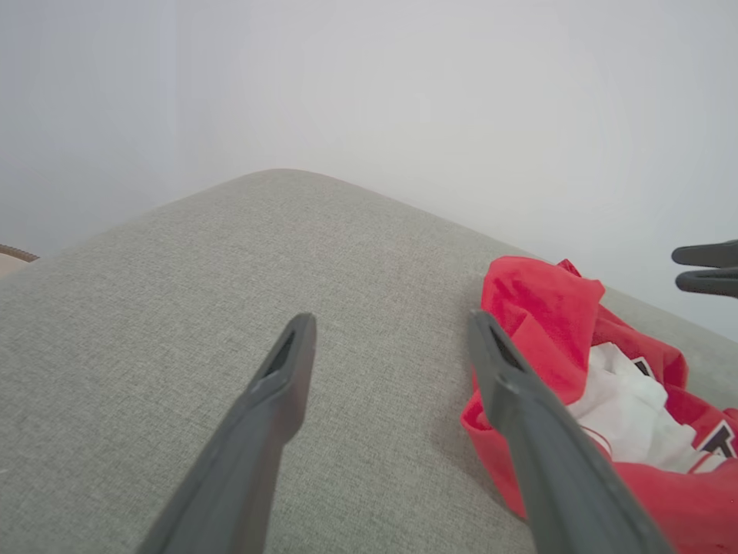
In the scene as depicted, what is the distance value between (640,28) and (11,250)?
3.160 ft

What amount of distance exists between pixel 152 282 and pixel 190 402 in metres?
0.112

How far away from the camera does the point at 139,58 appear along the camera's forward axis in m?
0.669

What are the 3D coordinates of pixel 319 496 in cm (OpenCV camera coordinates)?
(-2.6, 11.5, 20.2)

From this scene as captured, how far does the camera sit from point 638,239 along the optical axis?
0.571 meters

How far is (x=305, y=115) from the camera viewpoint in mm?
653

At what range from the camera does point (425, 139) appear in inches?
23.76

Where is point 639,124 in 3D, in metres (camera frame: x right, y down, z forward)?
(0.380, -0.215, 0.496)

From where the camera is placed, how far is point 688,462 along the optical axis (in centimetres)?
20.2

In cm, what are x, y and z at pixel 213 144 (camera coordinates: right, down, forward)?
(-30.4, -26.0, 75.1)

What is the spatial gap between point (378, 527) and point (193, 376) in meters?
0.137

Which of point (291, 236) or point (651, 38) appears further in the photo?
point (651, 38)

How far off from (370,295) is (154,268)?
0.172 m

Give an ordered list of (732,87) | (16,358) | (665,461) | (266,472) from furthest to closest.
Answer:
(732,87)
(16,358)
(665,461)
(266,472)

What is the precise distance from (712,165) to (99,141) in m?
0.995

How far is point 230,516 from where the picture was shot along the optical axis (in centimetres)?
5.7

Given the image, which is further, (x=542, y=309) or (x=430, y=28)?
(x=430, y=28)

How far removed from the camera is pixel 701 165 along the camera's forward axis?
49.5 centimetres

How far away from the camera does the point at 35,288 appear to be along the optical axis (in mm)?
273

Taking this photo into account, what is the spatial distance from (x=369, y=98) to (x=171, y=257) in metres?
0.424

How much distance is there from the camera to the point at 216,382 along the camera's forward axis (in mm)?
238

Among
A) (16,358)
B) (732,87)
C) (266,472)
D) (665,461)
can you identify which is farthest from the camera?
(732,87)
